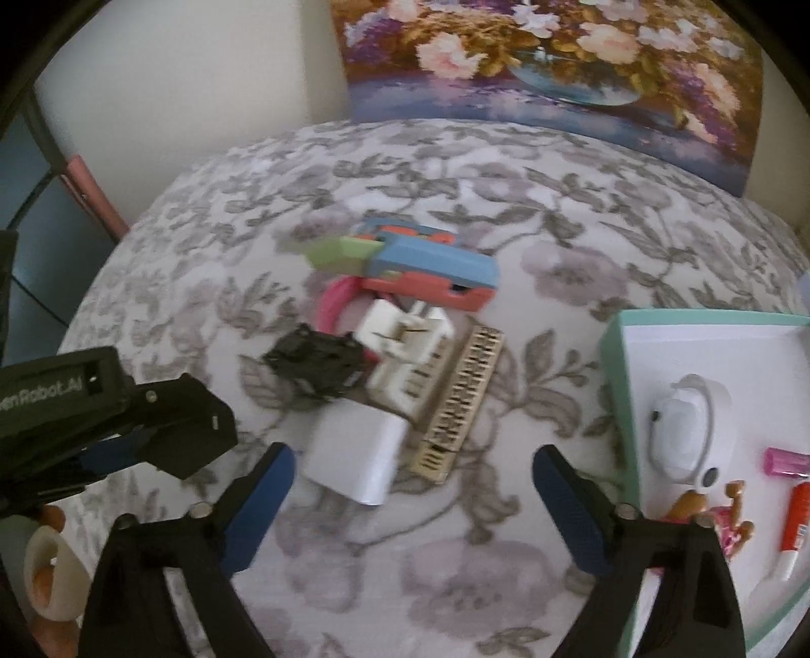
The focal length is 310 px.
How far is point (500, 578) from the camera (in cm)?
11.5
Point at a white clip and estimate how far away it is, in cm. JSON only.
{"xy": [405, 344], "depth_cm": 13.2}
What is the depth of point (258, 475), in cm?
8.0
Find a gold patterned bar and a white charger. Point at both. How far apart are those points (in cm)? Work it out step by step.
Gold patterned bar: pixel (461, 400), depth ≈ 13.9 cm
White charger: pixel (355, 456), depth ≈ 12.9 cm
Offset in the image plane ≈ 5.3 cm
Depth offset = 13.9 − 12.9 = 1.0 cm
Distance = √(offset in the image plane² + depth offset²) = √(5.3² + 1.0²) = 5.4 cm
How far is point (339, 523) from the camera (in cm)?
13.9
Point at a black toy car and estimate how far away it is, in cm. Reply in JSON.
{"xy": [319, 365], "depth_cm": 14.0}
